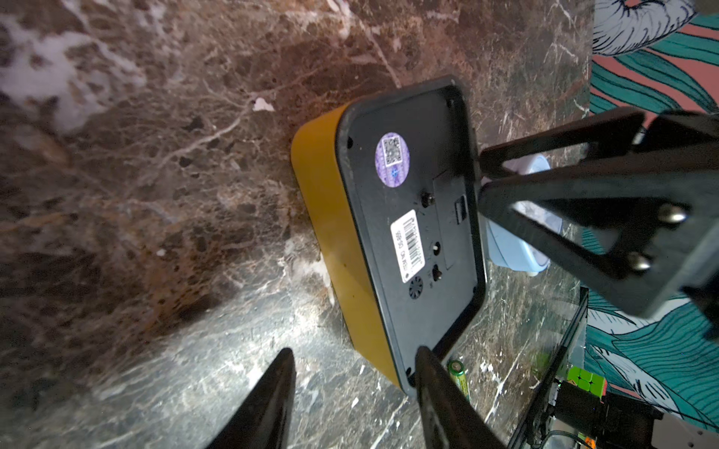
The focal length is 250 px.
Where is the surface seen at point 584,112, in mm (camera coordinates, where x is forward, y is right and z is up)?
(472, 435, 186)

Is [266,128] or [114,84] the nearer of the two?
[114,84]

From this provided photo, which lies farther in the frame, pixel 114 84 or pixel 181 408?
pixel 181 408

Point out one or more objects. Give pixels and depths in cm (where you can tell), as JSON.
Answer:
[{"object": "tabletop", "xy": [155, 195], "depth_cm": 9.4}, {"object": "battery", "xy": [458, 375]}]

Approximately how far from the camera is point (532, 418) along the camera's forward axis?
408 millimetres

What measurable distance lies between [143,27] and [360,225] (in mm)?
102

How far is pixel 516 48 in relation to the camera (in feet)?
0.895

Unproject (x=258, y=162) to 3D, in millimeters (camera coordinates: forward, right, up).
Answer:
(116, -43, 24)

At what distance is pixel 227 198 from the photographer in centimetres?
10.9

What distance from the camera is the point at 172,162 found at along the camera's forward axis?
0.096 meters

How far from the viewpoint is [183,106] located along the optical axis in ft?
0.319

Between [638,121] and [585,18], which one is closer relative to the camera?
[638,121]

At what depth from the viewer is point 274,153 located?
12.1 cm

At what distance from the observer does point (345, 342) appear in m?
0.158

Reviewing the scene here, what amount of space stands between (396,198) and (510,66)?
25.3 centimetres

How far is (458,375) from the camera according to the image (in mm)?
233

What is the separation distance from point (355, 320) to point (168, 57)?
0.138m

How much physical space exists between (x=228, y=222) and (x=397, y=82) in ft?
0.434
